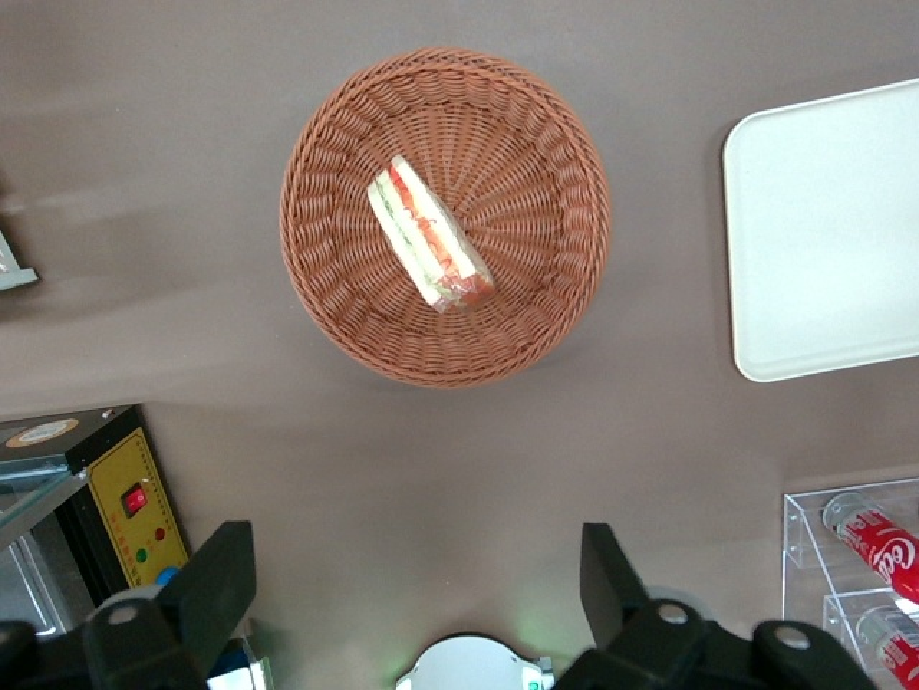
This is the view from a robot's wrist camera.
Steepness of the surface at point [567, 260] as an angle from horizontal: 61°
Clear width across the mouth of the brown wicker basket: 27.3 cm
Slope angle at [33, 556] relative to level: 32°
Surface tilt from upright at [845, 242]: 90°
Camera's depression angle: 73°
